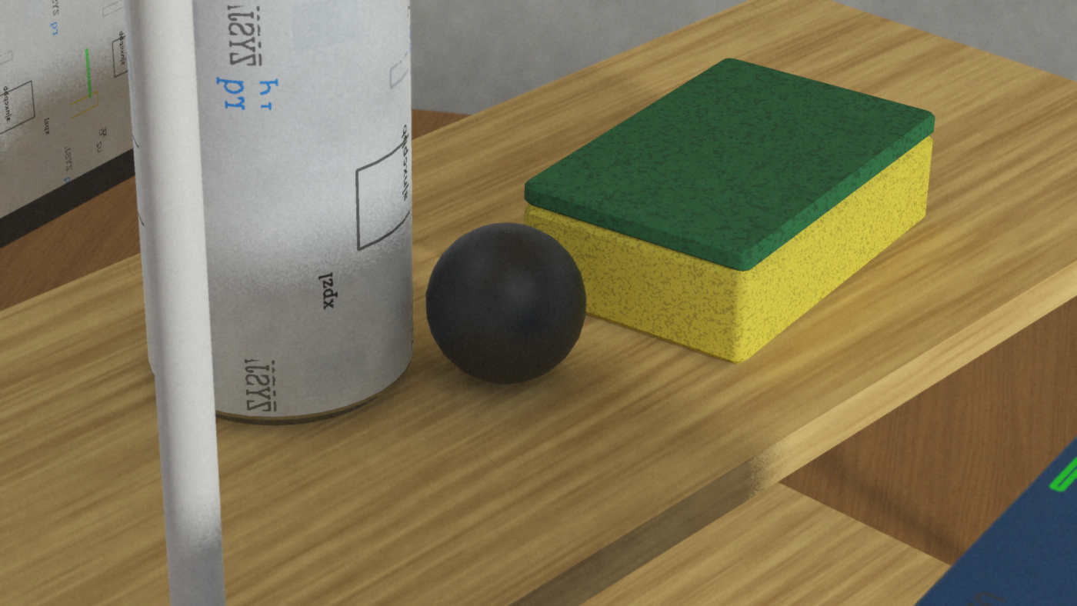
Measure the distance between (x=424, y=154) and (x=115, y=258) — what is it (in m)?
0.424

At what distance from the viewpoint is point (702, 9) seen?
112.89 inches

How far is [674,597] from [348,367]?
1.036ft

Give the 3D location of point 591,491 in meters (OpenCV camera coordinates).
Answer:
(0.012, 0.044, 0.572)

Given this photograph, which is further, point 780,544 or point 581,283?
point 780,544

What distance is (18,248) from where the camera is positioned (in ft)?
3.711

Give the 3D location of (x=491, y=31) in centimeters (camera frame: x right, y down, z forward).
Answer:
(-5.5, -31.7, 286.7)

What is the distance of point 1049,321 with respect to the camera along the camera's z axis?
1.085m

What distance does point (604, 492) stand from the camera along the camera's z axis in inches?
22.48

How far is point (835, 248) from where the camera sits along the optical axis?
25.55 inches

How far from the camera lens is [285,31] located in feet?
1.779

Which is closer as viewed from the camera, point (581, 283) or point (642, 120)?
point (581, 283)

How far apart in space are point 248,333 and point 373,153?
52mm

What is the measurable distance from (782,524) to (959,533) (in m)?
0.072

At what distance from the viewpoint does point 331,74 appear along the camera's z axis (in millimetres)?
551

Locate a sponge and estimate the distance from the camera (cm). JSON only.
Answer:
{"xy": [735, 204], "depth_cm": 63.0}

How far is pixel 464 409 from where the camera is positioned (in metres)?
0.603

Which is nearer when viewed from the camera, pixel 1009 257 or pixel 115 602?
pixel 115 602
